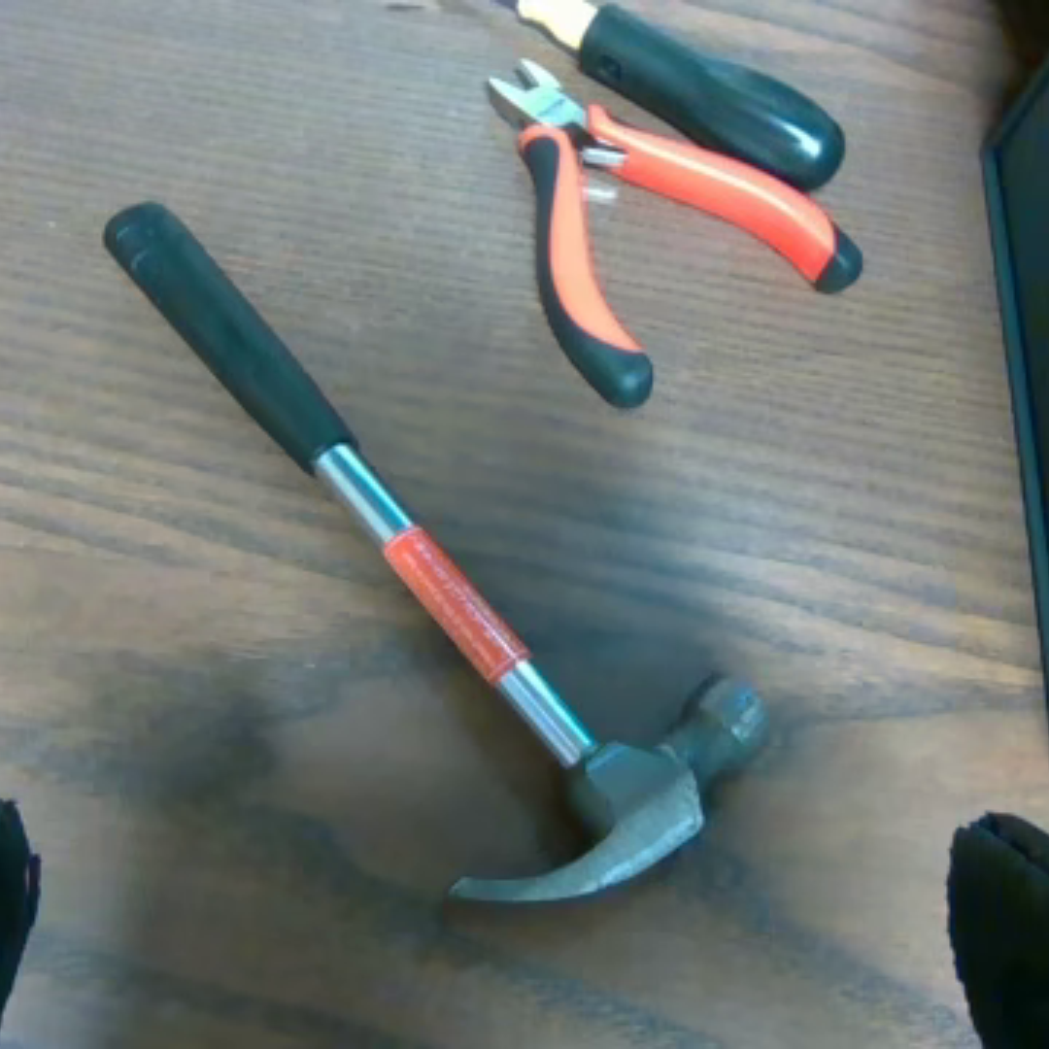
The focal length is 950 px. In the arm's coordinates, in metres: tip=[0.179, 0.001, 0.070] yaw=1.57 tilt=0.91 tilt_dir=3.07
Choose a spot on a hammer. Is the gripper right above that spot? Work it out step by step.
Hammer: pixel (636, 785)
Spot straight below the gripper: (449, 914)
Offset right in the image: about 0.031 m
Offset up in the image: about 0.020 m
Image right, in the arm's axes = (cos(yaw), sin(yaw)) = (cos(1.57), sin(1.57)) = (0.001, 1.000)
Image up, in the arm's axes = (-sin(yaw), cos(yaw)) = (-1.000, 0.001)
Move = offset right * image right + offset up * image up = 0.031 * (0.001, 1.000) + 0.020 * (-1.000, 0.001) = (-0.020, 0.031) m
New position = tip + move = (0.179, 0.001) + (-0.020, 0.031) = (0.159, 0.032) m
Distance to move = sqrt((-0.020)^2 + 0.031^2) = 0.037 m
Lined up (within 0.02 m)? 0.037 >= 0.02, so no
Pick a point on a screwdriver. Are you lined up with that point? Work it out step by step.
Screwdriver: pixel (727, 103)
Spot straight below the gripper: (449, 914)
Offset right in the image: about 0.066 m
Offset up in the image: about 0.194 m
Image right, in the arm's axes = (cos(yaw), sin(yaw)) = (cos(1.57), sin(1.57)) = (0.001, 1.000)
Image up, in the arm's axes = (-sin(yaw), cos(yaw)) = (-1.000, 0.001)
Move = offset right * image right + offset up * image up = 0.066 * (0.001, 1.000) + 0.194 * (-1.000, 0.001) = (-0.194, 0.066) m
New position = tip + move = (0.179, 0.001) + (-0.194, 0.066) = (-0.015, 0.067) m
Distance to move = sqrt((-0.194)^2 + 0.066^2) = 0.205 m
Lined up (within 0.02 m)? 0.205 >= 0.02, so no
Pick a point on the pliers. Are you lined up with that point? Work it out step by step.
Pliers: pixel (569, 132)
Spot straight below the gripper: (449, 914)
Offset right in the image: about 0.025 m
Offset up in the image: about 0.186 m
Image right, in the arm's axes = (cos(yaw), sin(yaw)) = (cos(1.57), sin(1.57)) = (0.001, 1.000)
Image up, in the arm's axes = (-sin(yaw), cos(yaw)) = (-1.000, 0.001)
Move = offset right * image right + offset up * image up = 0.025 * (0.001, 1.000) + 0.186 * (-1.000, 0.001) = (-0.186, 0.025) m
New position = tip + move = (0.179, 0.001) + (-0.186, 0.025) = (-0.007, 0.026) m
Distance to move = sqrt((-0.186)^2 + 0.025^2) = 0.188 m
Lined up (within 0.02 m)? 0.188 >= 0.02, so no
